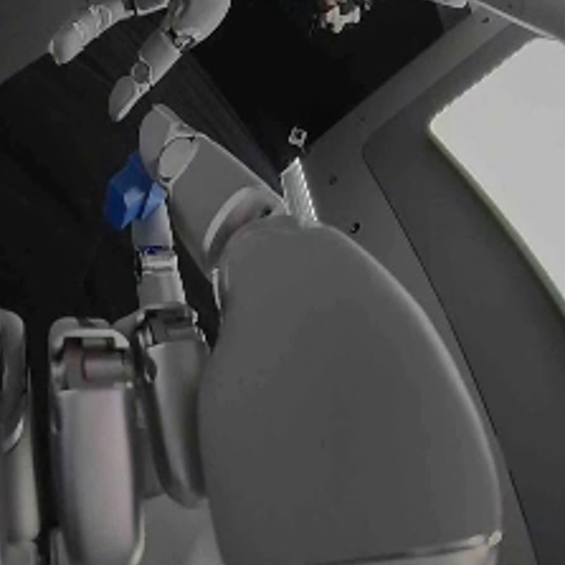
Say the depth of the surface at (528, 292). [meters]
about 1.35 metres
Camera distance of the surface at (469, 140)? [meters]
about 1.90 metres
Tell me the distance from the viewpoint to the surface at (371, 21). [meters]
about 2.36 metres
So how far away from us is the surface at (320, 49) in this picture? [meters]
about 2.47 metres
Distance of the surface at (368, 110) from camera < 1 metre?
nope
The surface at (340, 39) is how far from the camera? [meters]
about 2.41 metres
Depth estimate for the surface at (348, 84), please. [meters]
about 2.70 metres
